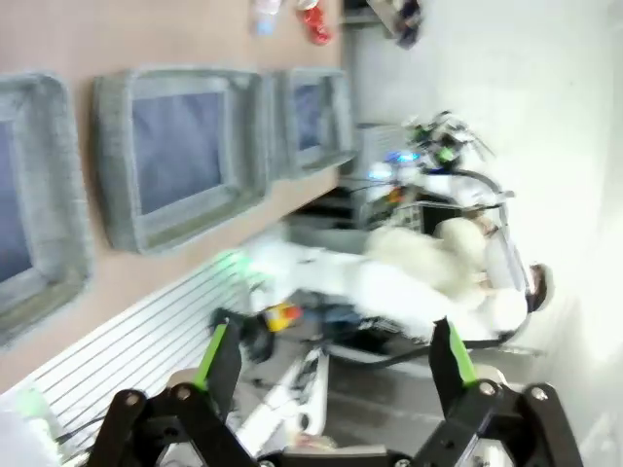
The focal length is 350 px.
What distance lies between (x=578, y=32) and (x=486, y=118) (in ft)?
4.699

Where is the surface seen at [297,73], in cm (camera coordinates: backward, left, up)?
(-63.2, 3.3, 31.9)

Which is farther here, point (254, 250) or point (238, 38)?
point (254, 250)

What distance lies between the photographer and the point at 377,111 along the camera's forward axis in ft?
11.777

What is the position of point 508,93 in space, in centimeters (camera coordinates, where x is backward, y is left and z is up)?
(-290.2, -190.9, 142.3)

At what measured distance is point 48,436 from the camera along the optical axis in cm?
39.4

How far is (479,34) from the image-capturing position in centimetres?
280.1

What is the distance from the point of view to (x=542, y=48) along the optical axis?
2.552 m

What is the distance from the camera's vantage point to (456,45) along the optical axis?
2.954 metres

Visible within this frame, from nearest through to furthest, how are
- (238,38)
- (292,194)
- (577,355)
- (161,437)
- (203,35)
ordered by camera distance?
(161,437)
(203,35)
(238,38)
(292,194)
(577,355)

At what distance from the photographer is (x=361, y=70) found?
3.497m

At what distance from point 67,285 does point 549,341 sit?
4.552 m

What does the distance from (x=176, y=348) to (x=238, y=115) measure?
1.734 ft

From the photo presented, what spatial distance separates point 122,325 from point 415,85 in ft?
11.580

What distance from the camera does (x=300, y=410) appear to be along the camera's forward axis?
3.950ft

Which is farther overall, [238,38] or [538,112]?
[538,112]

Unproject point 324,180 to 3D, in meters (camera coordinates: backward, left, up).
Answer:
(-1.004, -0.030, 0.167)

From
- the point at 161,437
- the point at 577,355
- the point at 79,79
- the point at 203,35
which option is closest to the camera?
the point at 161,437

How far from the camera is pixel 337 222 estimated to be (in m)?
2.162

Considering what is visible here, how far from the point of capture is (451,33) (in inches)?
115.14

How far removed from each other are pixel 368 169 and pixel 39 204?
1.826 m

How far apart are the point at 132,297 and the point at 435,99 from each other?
139.25 inches

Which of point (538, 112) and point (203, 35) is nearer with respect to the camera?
point (203, 35)
